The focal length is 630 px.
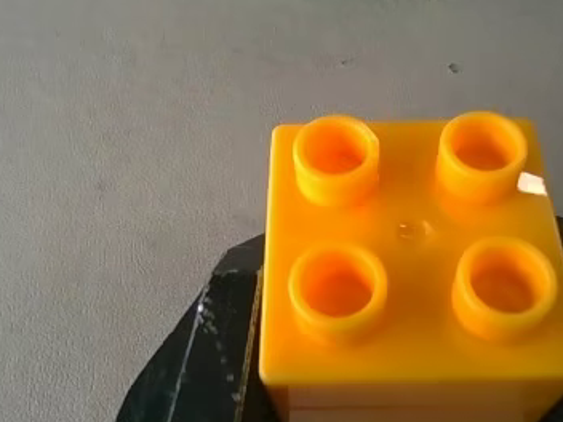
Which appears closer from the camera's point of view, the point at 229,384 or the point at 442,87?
the point at 229,384

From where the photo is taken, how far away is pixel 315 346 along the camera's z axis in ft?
0.204

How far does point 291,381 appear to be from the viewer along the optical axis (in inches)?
2.38

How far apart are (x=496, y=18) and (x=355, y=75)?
32 mm

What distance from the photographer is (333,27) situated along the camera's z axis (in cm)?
12.5

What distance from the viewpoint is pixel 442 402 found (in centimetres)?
6.6

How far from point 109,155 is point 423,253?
6.9cm

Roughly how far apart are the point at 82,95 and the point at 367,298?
3.15 inches

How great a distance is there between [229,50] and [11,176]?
4.6 cm

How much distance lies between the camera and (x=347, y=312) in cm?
6.5

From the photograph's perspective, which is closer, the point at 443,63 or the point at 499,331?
the point at 499,331

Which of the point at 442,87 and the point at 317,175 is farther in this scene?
the point at 442,87

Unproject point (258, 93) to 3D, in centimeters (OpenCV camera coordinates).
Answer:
(-0.4, -2.2, 11.9)

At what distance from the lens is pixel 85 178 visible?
0.114 m

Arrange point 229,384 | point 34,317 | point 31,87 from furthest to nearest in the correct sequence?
point 31,87 → point 34,317 → point 229,384

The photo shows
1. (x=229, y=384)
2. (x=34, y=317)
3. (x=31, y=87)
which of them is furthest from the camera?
(x=31, y=87)

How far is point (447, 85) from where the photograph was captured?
0.116m

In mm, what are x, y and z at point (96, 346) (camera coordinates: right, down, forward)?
(-28, 21, 99)

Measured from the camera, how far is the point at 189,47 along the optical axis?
126mm

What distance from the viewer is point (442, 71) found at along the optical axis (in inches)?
4.65

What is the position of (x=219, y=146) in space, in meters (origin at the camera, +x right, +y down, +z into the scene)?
(-0.011, -0.012, 0.115)

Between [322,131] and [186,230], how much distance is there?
0.138 feet

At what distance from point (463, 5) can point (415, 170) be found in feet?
0.225
